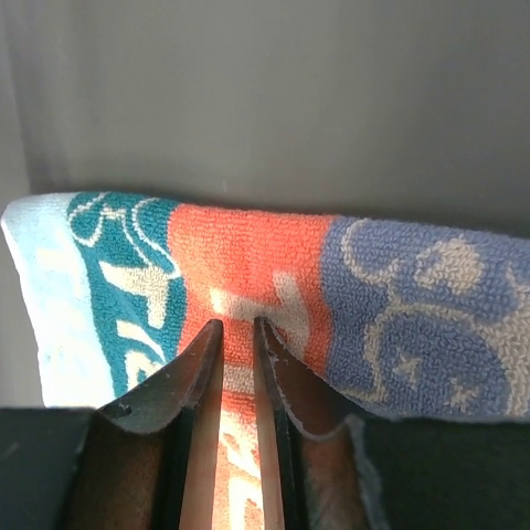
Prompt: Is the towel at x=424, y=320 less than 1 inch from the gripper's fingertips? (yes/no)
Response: no

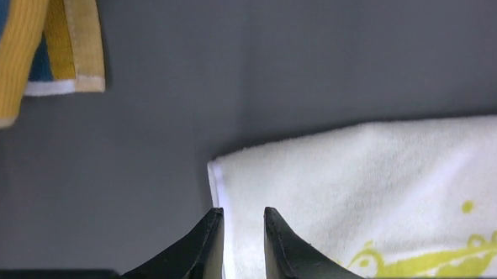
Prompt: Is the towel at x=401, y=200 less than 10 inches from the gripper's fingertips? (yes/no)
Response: yes

